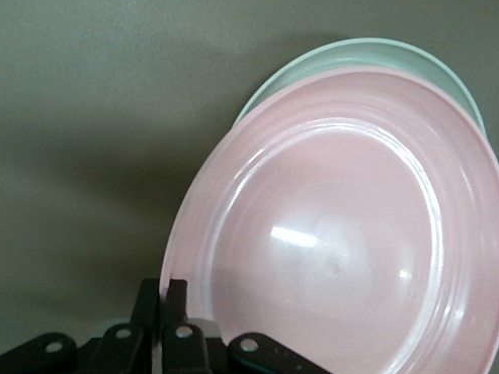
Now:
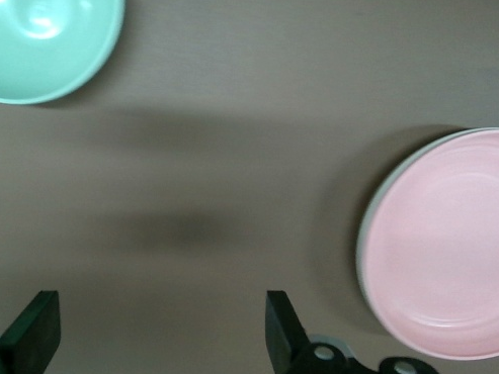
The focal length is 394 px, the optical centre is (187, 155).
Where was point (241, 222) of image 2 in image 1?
[78, 90]
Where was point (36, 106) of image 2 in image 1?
out of view
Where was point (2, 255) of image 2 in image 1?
out of view
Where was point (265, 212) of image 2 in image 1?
[113, 86]
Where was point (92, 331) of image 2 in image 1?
out of view
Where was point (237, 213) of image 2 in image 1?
[75, 75]
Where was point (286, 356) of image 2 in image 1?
on the gripper
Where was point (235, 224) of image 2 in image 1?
[69, 90]
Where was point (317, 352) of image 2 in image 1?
on the gripper
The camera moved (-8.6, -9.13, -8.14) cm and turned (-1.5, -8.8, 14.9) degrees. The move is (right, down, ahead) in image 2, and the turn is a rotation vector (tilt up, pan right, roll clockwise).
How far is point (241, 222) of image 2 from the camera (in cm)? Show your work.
Same point in image 1: (78, 90)
Lens distortion: small
With the camera's turn undone = (78, 90) rotated by (1.5, 8.8, -14.9) degrees = (126, 103)
Shift in y = 103 - 222 = -119 px
Pixels from centre = 103 - 155 = -52 px
Depth = (focal length * move down - pixels from centre * move ahead) / shift = (394 * (-9.13) - (-52) * (-8.14)) / (-119) = (-3597.22 - 423.28) / (-119) = -4020.5 / (-119) = 33.8 cm
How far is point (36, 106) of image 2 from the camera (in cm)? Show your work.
Same point in image 1: out of view, so can't triangulate
Depth by eye ≈ 31.0 cm
